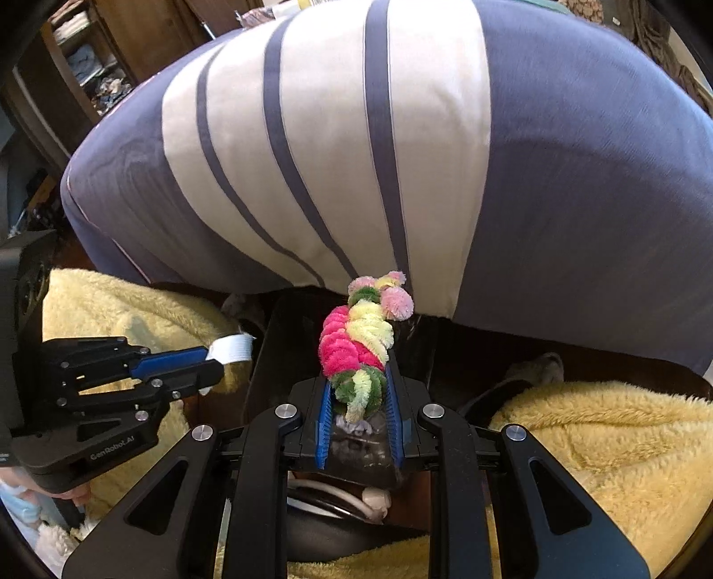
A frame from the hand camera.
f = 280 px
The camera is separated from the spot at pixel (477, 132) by 89 millimeters.
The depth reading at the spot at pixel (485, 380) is 415 millimeters.
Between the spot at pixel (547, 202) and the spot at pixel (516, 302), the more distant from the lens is the spot at pixel (516, 302).
